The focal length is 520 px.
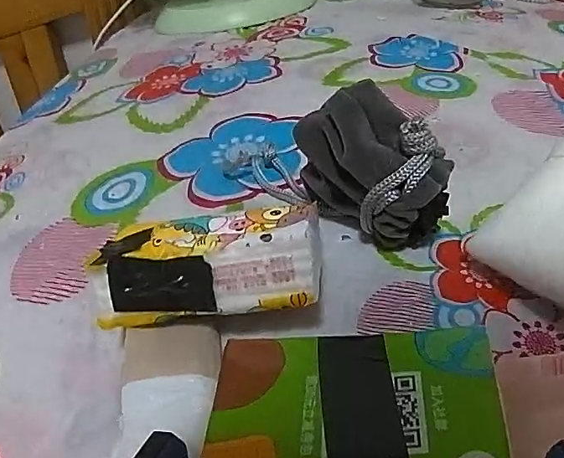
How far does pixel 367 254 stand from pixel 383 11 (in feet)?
1.205

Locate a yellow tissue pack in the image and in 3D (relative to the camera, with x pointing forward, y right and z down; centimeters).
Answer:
[209, 259], at (15.4, -2.2, 0.9)

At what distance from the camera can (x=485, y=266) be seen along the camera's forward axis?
0.592 ft

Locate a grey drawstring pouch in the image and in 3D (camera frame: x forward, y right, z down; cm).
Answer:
(368, 167), at (17.6, 2.9, -2.1)

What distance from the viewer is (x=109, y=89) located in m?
0.394

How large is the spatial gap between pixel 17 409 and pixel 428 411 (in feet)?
0.461

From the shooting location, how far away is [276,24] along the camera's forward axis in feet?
1.544

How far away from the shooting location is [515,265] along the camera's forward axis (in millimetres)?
158

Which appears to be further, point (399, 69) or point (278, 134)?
point (399, 69)

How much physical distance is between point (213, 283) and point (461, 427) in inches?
3.26

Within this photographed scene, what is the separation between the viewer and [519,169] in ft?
0.750

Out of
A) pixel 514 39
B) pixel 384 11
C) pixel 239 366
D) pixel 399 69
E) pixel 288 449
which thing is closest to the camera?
pixel 288 449

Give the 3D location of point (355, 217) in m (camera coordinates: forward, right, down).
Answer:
(0.212, 0.030, -0.005)

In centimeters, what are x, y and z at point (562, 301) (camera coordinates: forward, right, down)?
(14.6, 8.9, 2.1)

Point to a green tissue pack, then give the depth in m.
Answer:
(359, 435), 0.107 m

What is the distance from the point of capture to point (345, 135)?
17.7cm

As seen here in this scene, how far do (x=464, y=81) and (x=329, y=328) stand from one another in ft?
0.734

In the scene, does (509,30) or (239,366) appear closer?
(239,366)

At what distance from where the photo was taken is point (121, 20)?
61.6cm

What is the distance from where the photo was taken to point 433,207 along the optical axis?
0.596ft
